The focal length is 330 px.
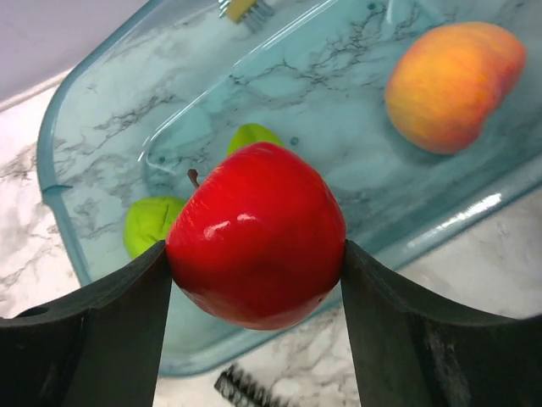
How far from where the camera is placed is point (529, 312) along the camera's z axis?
22.5cm

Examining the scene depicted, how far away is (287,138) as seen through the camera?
292 mm

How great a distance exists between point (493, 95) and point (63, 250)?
400 mm

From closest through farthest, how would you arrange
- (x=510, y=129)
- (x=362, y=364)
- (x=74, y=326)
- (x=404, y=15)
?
1. (x=74, y=326)
2. (x=362, y=364)
3. (x=510, y=129)
4. (x=404, y=15)

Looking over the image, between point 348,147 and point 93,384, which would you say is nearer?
point 93,384

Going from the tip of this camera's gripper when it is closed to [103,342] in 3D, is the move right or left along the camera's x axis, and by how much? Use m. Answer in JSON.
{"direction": "left", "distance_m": 0.035}

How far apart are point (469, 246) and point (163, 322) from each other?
219mm

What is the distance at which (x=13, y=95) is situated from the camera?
40.4cm

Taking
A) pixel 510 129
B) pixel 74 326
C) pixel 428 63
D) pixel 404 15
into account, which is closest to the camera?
pixel 74 326

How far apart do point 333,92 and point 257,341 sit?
220 mm

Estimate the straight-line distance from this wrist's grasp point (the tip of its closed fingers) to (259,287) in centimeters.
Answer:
3.1

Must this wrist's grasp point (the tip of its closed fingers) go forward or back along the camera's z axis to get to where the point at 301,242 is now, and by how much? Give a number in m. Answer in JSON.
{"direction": "back", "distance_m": 0.029}

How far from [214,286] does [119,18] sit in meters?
0.342

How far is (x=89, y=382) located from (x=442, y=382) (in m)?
0.075

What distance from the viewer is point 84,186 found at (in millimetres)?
353

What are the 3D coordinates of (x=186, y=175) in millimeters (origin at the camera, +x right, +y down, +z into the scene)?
(-83, -29, 317)

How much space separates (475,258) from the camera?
239mm

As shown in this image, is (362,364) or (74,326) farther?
(362,364)

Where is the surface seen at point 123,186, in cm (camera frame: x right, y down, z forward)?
(-15.3, -2.0, 33.8)

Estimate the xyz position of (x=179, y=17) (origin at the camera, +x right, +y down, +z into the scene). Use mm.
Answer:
(-93, -186, 326)

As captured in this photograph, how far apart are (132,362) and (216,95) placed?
26.9cm

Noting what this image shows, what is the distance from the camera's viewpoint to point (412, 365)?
7.2cm

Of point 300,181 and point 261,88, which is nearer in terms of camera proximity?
point 300,181

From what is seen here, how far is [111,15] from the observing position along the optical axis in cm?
33.4

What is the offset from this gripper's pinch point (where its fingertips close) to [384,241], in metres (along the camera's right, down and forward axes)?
(0.093, 0.008, 0.109)

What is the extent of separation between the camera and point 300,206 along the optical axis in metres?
0.121

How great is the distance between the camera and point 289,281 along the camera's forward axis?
121 mm
